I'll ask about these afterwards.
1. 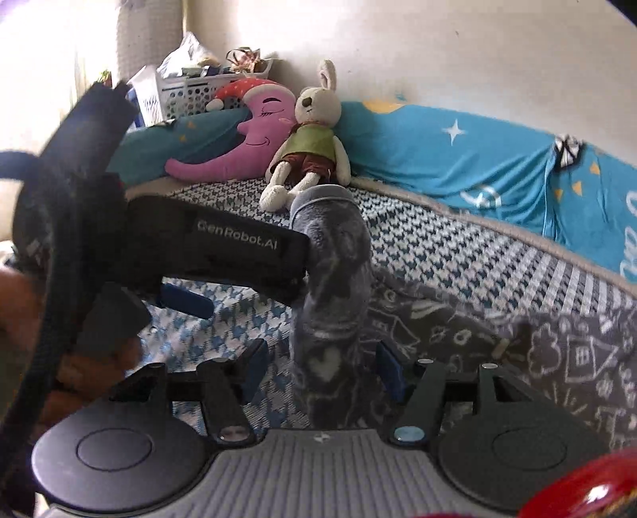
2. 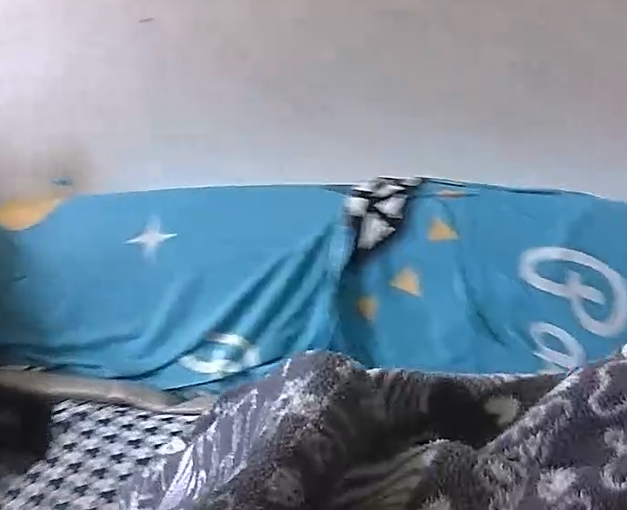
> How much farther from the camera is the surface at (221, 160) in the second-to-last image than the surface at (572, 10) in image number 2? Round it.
10 cm.
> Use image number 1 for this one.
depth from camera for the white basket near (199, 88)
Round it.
63 cm.
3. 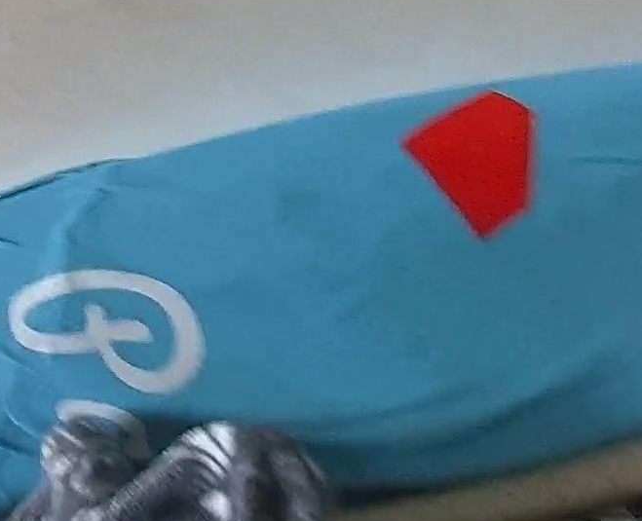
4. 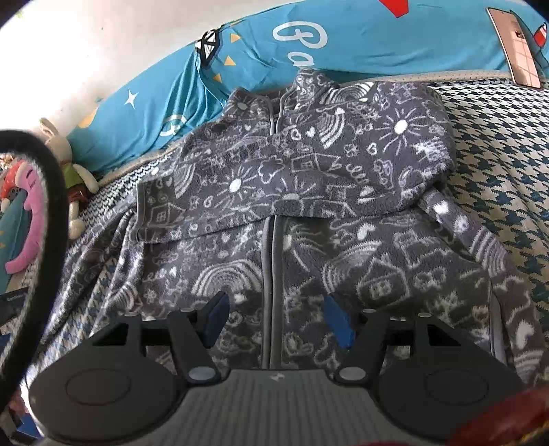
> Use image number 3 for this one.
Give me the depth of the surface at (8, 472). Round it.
29 cm.
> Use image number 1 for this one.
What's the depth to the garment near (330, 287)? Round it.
13 cm.
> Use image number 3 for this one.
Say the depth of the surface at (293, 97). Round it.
35 cm.
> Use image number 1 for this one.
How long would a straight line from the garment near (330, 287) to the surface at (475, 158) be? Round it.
43 cm.
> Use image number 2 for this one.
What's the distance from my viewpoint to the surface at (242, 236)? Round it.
55 cm.
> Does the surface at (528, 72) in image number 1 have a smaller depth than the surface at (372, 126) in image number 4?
No.
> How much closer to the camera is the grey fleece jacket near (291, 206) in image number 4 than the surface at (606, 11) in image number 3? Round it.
14 cm.
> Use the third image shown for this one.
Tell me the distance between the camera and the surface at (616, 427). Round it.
29 cm.
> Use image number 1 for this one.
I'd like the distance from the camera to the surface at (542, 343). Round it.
17 cm.
